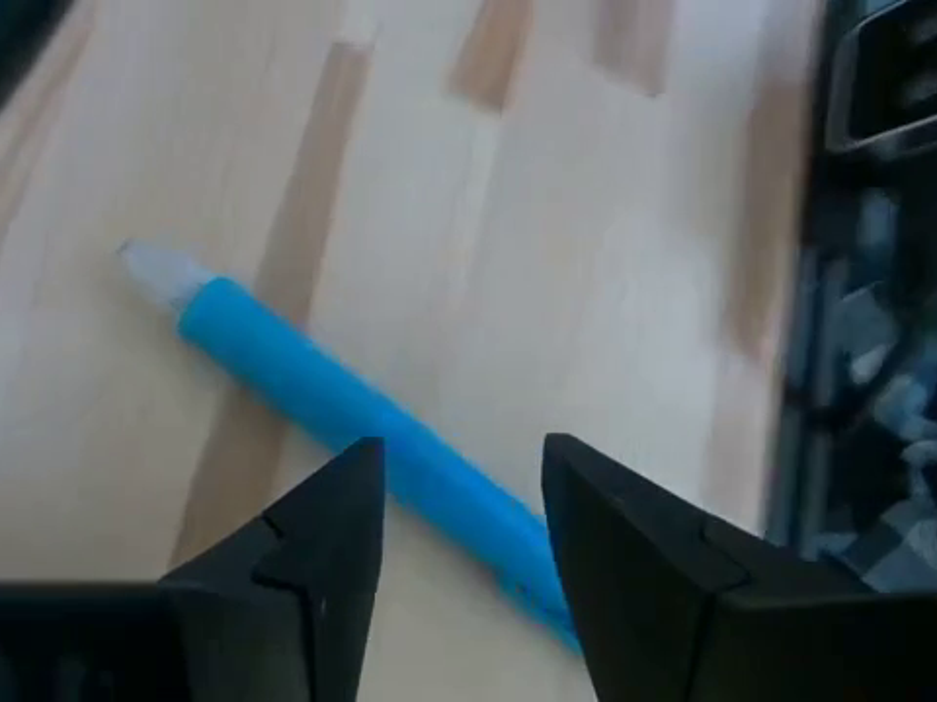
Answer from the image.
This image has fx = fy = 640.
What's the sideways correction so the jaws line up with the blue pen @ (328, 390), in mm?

Left 26 mm.

